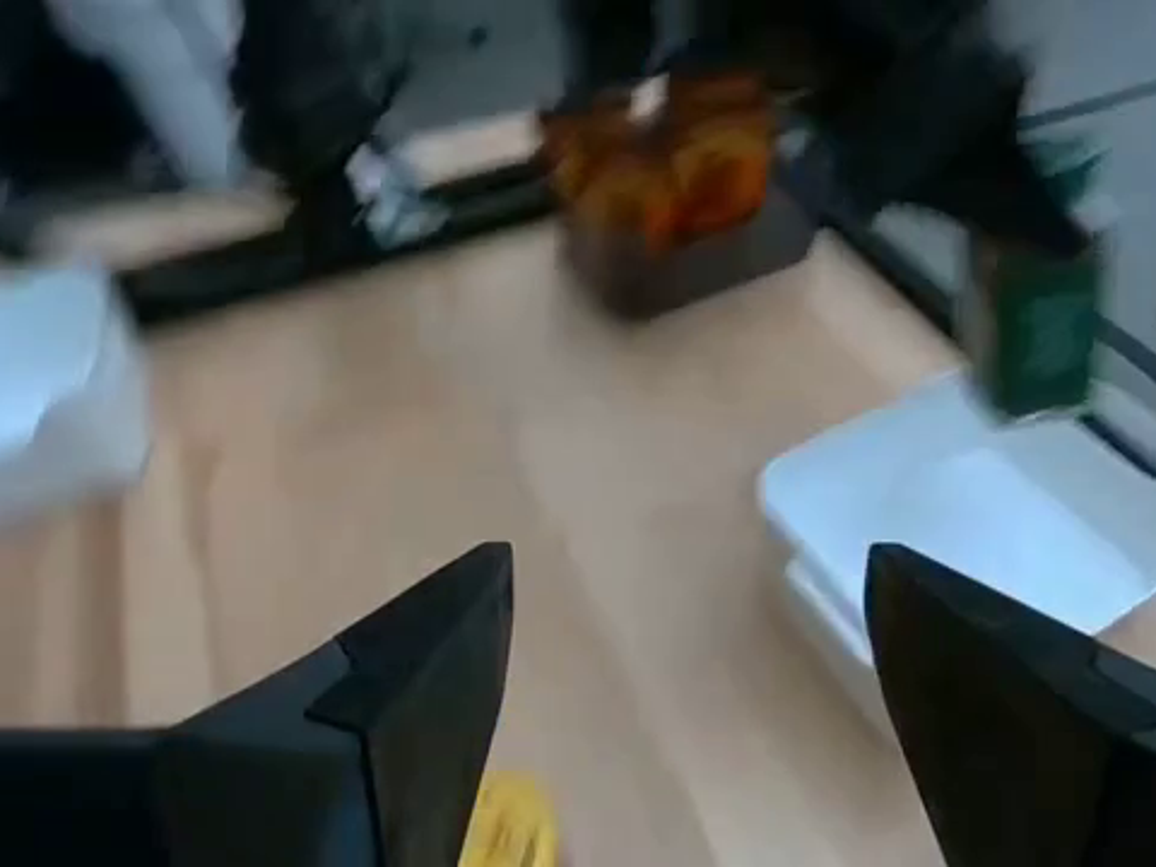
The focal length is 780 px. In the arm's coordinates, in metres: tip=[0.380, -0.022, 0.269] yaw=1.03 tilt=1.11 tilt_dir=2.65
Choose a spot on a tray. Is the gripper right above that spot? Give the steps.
Tray: at (998, 516)
Spot straight below the gripper: below the picture
Error right in the picture ≈ 0.174 m
Error up in the picture ≈ 0.199 m
Picture right, in the arm's axes = (cos(yaw), sin(yaw)) = (cos(1.03), sin(1.03)) = (0.515, 0.857)
Picture up, in the arm's axes = (-sin(yaw), cos(yaw)) = (-0.857, 0.515)
Move = error right × picture right + error up × picture up = 0.174 × (0.515, 0.857) + 0.199 × (-0.857, 0.515) = (-0.081, 0.252) m
New position = tip + move = (0.380, -0.022) + (-0.081, 0.252) = (0.299, 0.230) m
Length of the move = √((-0.081)² + 0.252²) = 0.265 m
Lined up (within 0.02 m)? 0.265 ≥ 0.02, so no
